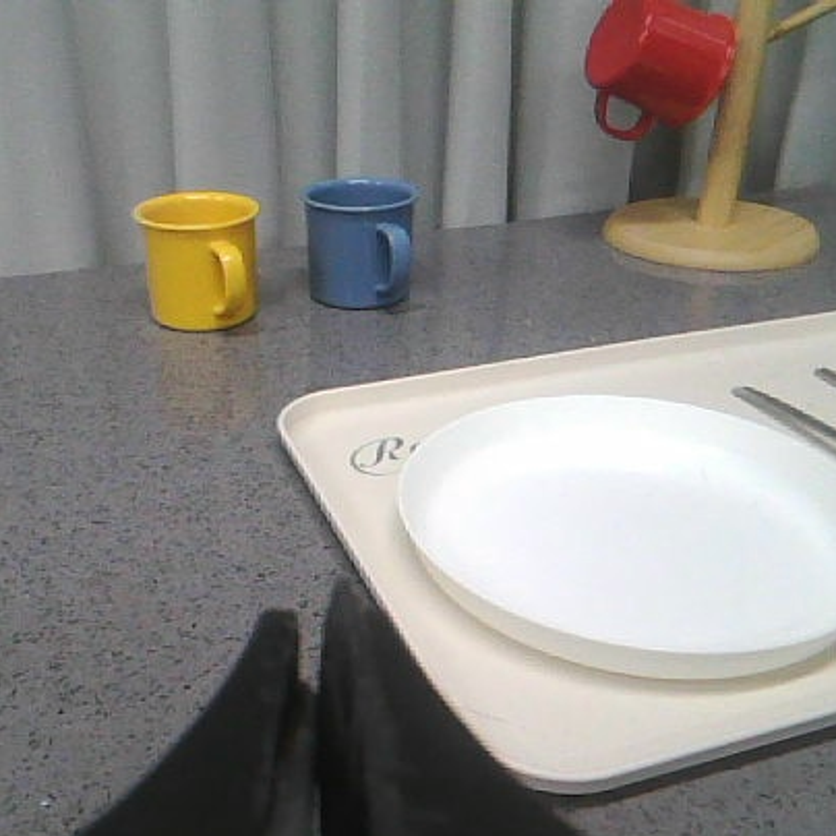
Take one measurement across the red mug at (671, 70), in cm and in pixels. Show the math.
Real span ≈ 9.0 cm
Edges: (586, 70), (729, 70)
Span in pixels = 729 - 586 = 143 px
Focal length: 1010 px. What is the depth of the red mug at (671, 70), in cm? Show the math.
Depth = focal length * real span / span in pixels = 1010 * 9.0 / 143 = 63.6 cm
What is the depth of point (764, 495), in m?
0.425
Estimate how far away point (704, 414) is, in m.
0.462
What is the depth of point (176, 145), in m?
0.722
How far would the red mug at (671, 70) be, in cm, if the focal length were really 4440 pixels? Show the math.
Depth = focal length * real span / span in pixels = 4440 * 9.0 / 143 = 279.4 cm
